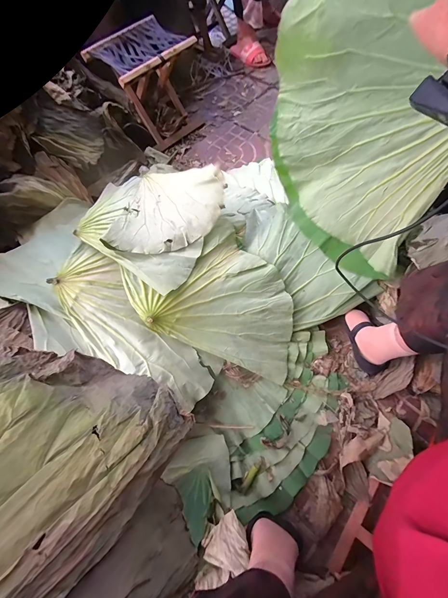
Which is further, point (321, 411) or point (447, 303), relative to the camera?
point (321, 411)

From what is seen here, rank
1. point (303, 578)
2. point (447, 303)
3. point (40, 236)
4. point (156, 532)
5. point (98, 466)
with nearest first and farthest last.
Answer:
point (98, 466), point (156, 532), point (447, 303), point (303, 578), point (40, 236)

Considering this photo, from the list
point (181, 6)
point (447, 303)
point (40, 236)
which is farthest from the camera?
point (181, 6)

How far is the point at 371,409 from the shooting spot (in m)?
0.648

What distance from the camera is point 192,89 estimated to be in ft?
3.947

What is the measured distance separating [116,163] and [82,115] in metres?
0.183

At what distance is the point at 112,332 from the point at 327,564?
2.145 feet

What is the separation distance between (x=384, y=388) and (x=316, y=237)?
1.340 feet

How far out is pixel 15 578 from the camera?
0.203m

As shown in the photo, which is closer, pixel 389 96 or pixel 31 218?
pixel 389 96

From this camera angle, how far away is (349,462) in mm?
575

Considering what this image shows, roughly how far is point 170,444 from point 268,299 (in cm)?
43.3

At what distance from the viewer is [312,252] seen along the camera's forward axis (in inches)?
28.36

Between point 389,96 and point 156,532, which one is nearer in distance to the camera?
point 156,532

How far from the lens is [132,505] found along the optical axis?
27.7 cm

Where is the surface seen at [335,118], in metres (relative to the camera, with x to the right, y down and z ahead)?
(0.256, -0.415, 0.622)

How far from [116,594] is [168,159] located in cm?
115.1

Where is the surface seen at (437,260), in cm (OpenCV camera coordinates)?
(42.0, -7.6, 53.2)

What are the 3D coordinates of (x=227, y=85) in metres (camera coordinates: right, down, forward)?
(0.014, -0.959, 1.214)

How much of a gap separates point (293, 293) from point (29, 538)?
0.637 metres

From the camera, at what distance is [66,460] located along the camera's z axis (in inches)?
10.74

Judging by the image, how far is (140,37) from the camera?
2.963 ft

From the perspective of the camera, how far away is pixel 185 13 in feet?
3.640
